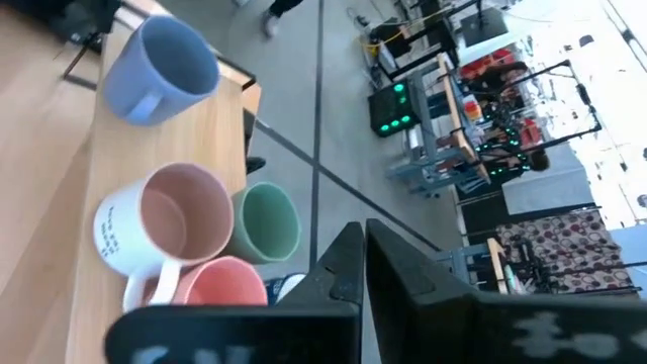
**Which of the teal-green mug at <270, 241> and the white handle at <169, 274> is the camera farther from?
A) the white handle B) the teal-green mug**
B

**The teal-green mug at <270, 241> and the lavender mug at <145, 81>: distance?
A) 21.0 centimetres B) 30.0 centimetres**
A

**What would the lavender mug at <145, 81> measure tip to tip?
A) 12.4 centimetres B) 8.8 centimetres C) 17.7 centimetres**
A

